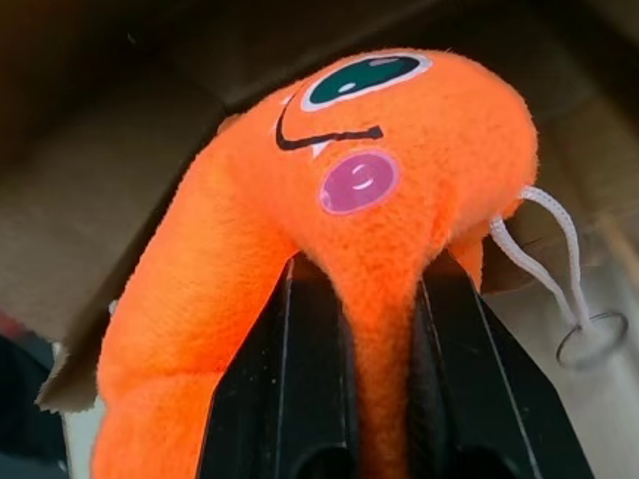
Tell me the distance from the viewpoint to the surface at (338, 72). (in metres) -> Approx. 0.106 metres
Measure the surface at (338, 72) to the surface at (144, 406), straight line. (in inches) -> Approx. 2.6 inches
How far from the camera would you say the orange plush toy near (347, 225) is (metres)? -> Approx. 0.078 metres
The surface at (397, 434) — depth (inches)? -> Approx. 2.8 inches
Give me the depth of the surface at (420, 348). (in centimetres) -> Approx. 7.0 centimetres
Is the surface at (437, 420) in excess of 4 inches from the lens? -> No
